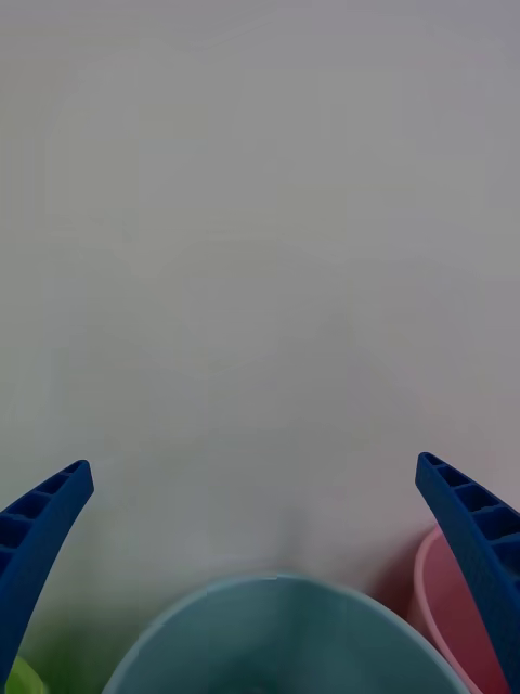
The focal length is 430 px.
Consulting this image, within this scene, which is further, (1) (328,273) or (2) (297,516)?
(2) (297,516)

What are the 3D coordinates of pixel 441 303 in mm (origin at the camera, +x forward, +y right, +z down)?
(225, 97, -25)

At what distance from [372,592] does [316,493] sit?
95 millimetres

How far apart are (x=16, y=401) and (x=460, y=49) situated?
0.26 metres

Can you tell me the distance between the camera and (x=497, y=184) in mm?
218

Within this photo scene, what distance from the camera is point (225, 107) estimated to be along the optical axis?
0.578 feet

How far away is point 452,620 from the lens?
0.29 meters

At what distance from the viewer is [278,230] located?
0.628 ft

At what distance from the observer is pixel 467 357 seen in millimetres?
243

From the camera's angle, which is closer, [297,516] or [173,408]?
[173,408]

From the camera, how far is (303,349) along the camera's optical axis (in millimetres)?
210

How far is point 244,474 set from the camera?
22.4cm

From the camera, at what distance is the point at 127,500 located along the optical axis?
0.21 m

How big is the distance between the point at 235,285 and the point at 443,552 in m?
0.23

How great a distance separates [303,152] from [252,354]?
9.4 cm

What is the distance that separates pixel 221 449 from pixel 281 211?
11.8cm

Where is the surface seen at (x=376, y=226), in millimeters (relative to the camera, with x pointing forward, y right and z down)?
(204, 57, -59)

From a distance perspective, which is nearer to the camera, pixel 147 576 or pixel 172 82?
pixel 172 82

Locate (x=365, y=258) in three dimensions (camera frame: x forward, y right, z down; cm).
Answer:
(20.6, 5.2, -4.4)

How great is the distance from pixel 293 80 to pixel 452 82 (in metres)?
0.08

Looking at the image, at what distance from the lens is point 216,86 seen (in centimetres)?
17.3
